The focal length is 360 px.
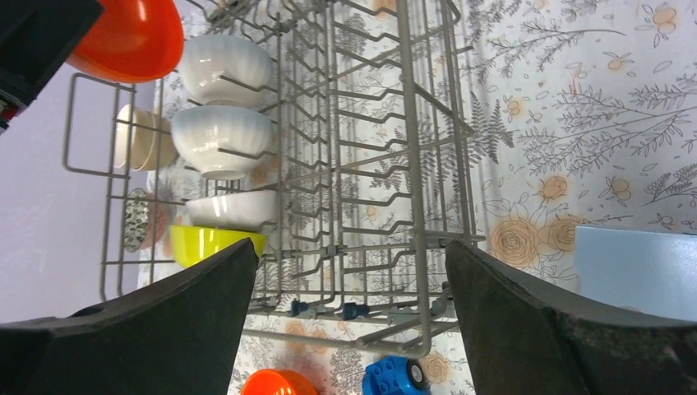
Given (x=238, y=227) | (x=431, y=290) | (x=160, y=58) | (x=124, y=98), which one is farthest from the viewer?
(x=124, y=98)

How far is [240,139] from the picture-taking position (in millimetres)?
402

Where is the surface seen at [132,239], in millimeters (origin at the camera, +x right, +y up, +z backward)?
(-417, -73, -671)

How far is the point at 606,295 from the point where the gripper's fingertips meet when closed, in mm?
185

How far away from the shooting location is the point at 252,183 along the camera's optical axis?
1.762 ft

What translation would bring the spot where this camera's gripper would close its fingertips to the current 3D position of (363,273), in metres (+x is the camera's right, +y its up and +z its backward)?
(0.014, -0.062, -0.250)

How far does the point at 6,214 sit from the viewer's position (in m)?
0.62

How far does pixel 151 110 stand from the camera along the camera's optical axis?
823mm

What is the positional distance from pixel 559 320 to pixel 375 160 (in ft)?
1.14

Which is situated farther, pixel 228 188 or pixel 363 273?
pixel 228 188

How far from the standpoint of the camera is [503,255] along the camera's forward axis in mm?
315

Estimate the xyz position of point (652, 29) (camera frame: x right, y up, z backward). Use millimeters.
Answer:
(228, 131, -268)

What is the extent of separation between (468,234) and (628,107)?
0.522 feet

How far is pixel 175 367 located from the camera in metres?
0.08

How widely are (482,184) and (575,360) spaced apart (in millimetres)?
286

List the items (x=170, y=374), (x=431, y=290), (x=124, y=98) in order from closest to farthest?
(x=170, y=374), (x=431, y=290), (x=124, y=98)

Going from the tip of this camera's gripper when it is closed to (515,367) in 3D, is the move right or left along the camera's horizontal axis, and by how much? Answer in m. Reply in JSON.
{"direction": "right", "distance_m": 0.040}

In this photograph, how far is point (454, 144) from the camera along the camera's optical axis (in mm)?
353

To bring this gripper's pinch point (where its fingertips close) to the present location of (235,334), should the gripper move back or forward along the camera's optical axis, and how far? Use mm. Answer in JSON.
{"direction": "back", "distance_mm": 27}

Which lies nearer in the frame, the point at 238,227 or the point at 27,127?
the point at 238,227

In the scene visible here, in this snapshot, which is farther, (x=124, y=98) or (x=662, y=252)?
(x=124, y=98)

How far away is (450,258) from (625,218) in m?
0.21

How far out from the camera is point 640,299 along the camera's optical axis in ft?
0.70

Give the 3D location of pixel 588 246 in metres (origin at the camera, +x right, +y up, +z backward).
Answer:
(0.153, -0.029, -0.228)

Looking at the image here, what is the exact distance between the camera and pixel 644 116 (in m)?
0.26

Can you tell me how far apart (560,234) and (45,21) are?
37.9cm

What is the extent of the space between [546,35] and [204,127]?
0.35 m
